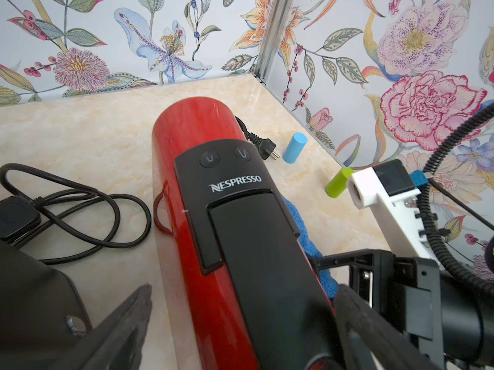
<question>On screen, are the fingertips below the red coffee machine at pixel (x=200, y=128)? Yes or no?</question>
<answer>Yes.</answer>
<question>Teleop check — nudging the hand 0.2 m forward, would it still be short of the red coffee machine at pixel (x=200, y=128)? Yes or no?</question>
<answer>No.</answer>
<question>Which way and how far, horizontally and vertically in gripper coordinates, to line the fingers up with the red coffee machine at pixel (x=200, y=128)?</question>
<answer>Left: 0.031 m, up: 0.052 m.</answer>
